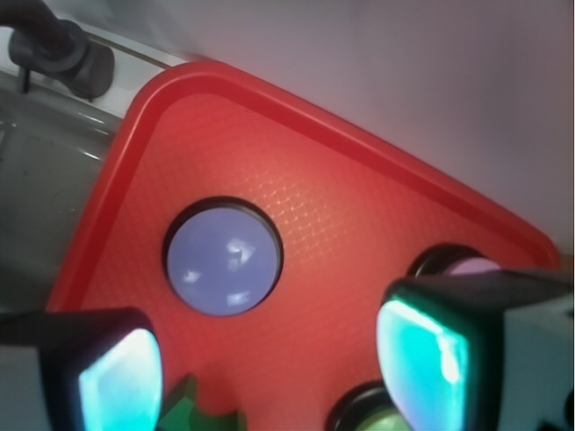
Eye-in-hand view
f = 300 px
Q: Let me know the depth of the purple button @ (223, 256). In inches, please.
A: 7.5 in
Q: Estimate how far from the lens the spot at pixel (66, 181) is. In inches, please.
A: 8.3 in
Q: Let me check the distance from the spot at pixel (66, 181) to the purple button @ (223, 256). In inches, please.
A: 5.2 in
